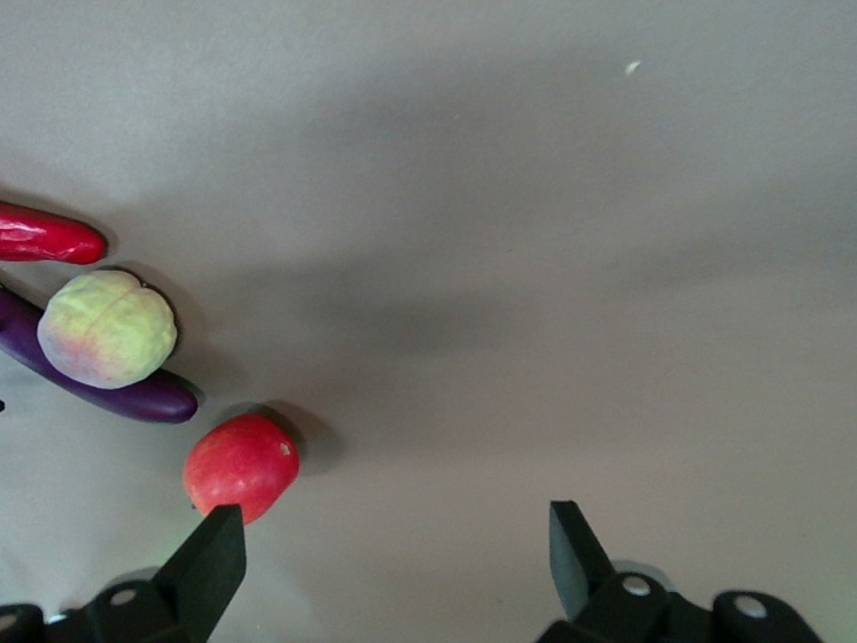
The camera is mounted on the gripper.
* **TCP advance needed to reach the red fruit:** 18.1 cm
* **the red fruit side relative to gripper (left/right):** left
